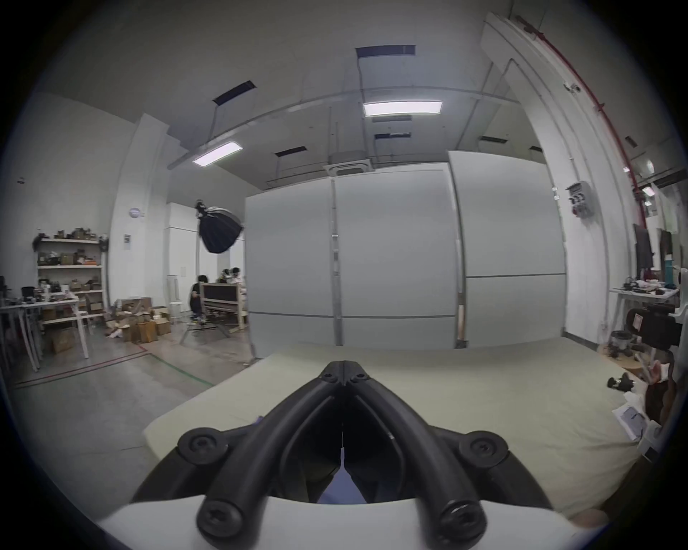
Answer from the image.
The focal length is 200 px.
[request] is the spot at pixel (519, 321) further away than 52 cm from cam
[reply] Yes
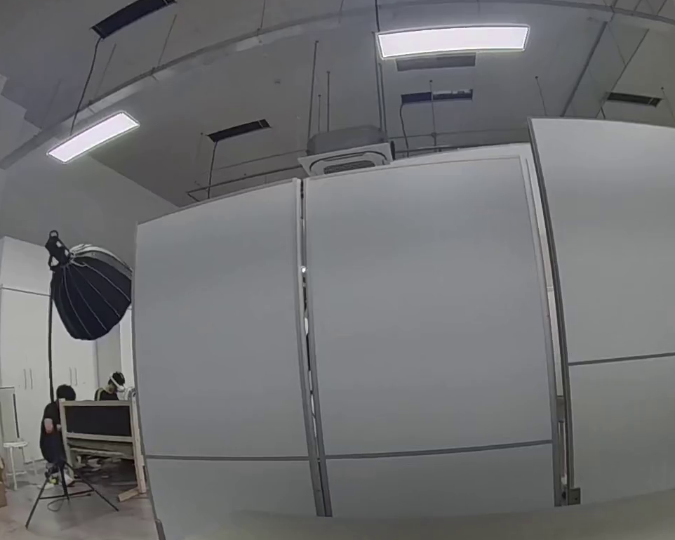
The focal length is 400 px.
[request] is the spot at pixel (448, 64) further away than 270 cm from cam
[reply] Yes
